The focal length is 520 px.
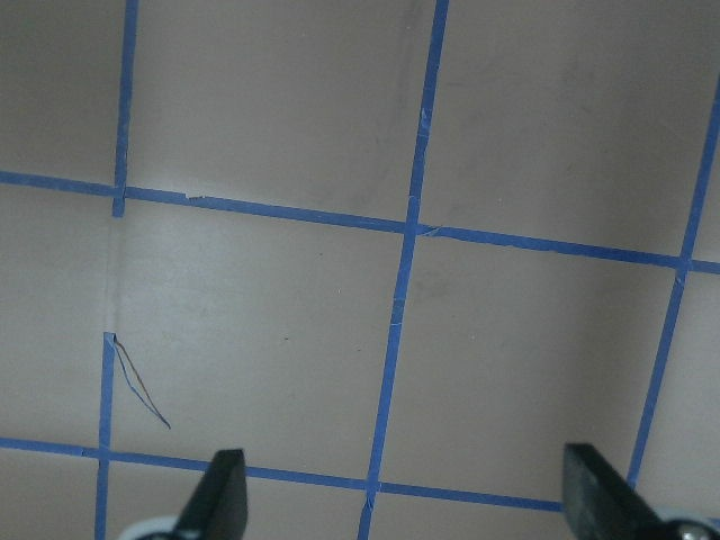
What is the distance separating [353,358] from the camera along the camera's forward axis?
463mm

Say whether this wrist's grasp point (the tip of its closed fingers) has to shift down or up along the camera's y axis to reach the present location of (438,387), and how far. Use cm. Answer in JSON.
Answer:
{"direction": "down", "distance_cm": 4.7}

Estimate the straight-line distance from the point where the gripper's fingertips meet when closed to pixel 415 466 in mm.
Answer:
345

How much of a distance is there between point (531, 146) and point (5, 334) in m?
0.48

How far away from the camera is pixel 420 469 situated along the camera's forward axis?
481 mm

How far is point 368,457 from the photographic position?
1.570 ft

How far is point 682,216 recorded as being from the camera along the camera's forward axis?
0.44 m

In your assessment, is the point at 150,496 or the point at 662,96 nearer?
the point at 662,96

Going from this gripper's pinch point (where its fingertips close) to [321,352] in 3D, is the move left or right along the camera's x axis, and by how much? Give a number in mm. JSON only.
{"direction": "left", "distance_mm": 48}

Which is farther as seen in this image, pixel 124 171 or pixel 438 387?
pixel 438 387

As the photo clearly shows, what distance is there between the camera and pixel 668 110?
0.43 m

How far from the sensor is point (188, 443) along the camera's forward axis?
1.557 ft

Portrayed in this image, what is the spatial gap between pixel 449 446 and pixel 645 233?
0.831 ft

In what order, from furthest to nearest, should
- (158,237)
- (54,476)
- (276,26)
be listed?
(54,476), (158,237), (276,26)

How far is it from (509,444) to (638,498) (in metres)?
0.39

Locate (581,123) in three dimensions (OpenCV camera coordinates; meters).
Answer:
(0.180, -0.121, 0.431)

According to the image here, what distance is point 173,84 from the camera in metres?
0.42

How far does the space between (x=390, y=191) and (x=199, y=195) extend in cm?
16.0

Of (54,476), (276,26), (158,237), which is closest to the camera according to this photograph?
(276,26)

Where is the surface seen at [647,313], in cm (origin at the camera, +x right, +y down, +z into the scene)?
(25.0, 3.8, 45.8)

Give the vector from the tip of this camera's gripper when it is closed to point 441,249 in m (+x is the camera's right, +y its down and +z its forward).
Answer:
(0.056, -0.075, 0.287)

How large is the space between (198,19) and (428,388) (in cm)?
36.3

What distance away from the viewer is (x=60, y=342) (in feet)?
1.50

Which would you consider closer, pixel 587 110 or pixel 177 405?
pixel 587 110

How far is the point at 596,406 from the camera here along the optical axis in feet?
1.55

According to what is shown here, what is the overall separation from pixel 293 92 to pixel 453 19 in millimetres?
141

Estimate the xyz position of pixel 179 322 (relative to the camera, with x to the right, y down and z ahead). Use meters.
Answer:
(-0.159, 0.046, 0.456)
